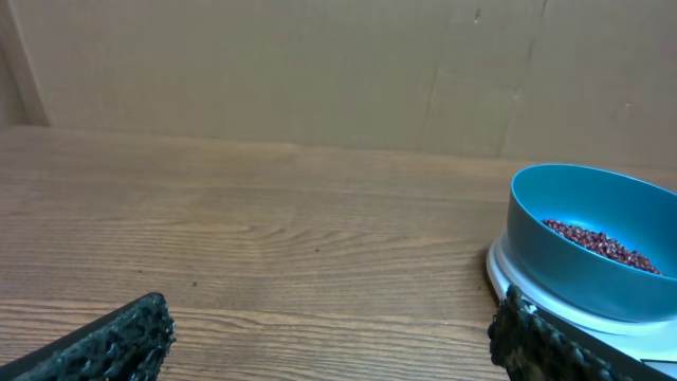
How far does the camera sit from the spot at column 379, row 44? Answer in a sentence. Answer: It's 54.3cm away.
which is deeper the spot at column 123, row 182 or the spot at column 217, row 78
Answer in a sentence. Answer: I think the spot at column 217, row 78.
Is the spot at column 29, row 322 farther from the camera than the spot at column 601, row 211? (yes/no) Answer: No
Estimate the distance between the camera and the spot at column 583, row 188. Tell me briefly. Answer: Somewhere near 35.7cm.
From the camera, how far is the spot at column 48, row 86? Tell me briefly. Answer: Roughly 57.8cm from the viewpoint.
